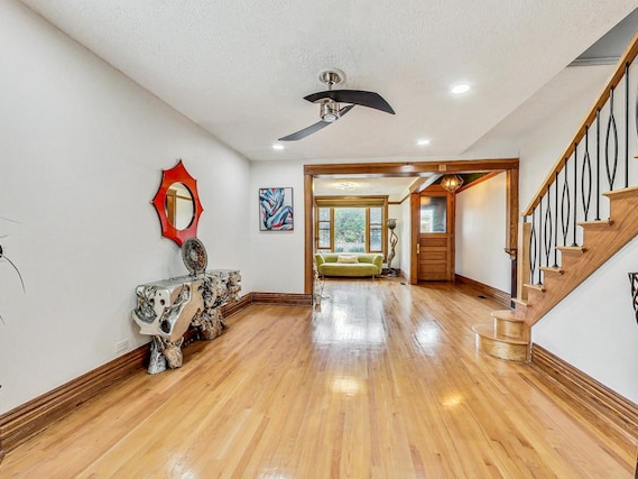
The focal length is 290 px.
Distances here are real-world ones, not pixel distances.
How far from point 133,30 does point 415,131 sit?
288 cm

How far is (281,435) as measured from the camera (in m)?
1.70

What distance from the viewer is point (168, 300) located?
2.49 meters

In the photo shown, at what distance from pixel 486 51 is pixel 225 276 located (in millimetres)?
3184

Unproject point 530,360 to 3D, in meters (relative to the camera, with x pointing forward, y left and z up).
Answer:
(2.54, -1.95, -1.11)

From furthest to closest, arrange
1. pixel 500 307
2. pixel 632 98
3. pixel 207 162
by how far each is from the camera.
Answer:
pixel 500 307 → pixel 207 162 → pixel 632 98

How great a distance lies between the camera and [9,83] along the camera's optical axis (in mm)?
1704

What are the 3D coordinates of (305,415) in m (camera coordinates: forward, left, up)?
(1.88, 0.08, -1.14)

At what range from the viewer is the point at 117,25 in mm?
1887

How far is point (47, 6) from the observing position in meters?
1.79

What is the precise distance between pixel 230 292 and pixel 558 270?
10.6 ft

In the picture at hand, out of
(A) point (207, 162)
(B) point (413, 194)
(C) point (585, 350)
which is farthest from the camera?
(B) point (413, 194)

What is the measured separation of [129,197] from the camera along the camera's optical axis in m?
2.53

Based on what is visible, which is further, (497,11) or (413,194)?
(413,194)

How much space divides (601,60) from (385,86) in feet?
6.27

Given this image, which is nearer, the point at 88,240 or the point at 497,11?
the point at 497,11

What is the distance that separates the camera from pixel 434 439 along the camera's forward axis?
1620mm

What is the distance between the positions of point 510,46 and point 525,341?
2.45 metres

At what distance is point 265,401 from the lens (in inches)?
81.5

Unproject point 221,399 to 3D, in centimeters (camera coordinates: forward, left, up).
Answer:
(211, 69, -115)

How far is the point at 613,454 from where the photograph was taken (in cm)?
145

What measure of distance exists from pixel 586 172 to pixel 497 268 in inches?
97.2

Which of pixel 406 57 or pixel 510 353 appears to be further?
pixel 510 353
